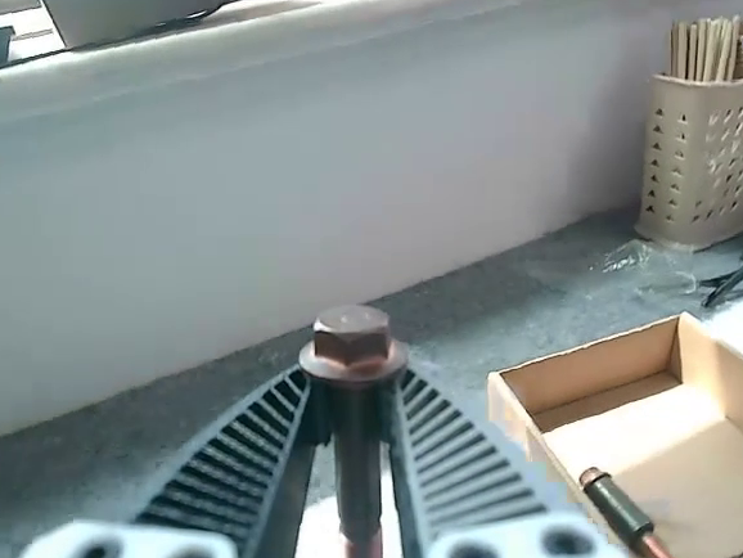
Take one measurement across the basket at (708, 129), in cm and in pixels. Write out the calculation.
Real size: about 15.5 cm
Edge pixels: (696, 249), (715, 83)
Apparent size = sqrt((715 - 696)^2 + (249 - 83)^2) = 167 px
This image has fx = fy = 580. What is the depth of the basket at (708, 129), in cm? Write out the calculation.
Depth = focal length * real size / apparent size = 580 * 15.5 / 167 = 53.8 cm
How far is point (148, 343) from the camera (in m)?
0.484
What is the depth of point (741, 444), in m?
0.364
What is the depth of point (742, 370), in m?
0.365
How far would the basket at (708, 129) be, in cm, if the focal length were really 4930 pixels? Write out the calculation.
Depth = focal length * real size / apparent size = 4930 * 15.5 / 167 = 457.6 cm
